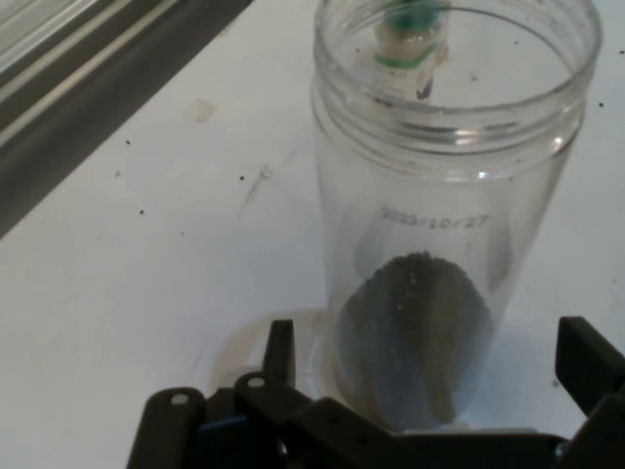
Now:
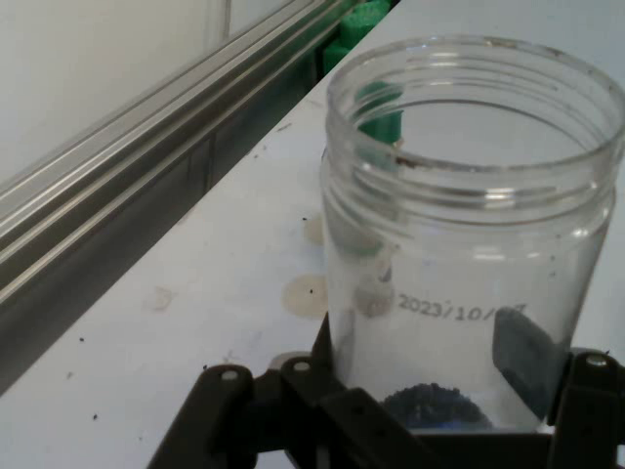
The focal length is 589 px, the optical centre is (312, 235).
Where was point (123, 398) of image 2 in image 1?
[167, 199]
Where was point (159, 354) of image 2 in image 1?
[200, 163]
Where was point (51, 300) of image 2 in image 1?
[96, 107]
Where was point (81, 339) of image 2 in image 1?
[127, 142]
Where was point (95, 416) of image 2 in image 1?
[142, 213]
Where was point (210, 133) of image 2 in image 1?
out of view
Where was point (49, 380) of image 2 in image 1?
[99, 178]
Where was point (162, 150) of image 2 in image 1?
out of view
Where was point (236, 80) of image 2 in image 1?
out of view
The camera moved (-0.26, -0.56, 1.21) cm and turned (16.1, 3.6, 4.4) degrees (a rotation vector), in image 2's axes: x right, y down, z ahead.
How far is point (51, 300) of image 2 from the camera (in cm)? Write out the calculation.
In image 1: (96, 107)
Lens distortion: small
Without the rotation = (96, 107) rotated by (-16.1, -3.6, -4.4) degrees = (54, 292)
Shift in y = 292 - 300 = -8 px, too small to triangulate
Depth by eye ~ 60.3 cm
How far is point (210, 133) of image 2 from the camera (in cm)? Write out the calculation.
In image 1: out of view, so can't triangulate
Depth by eye ~ 70.3 cm
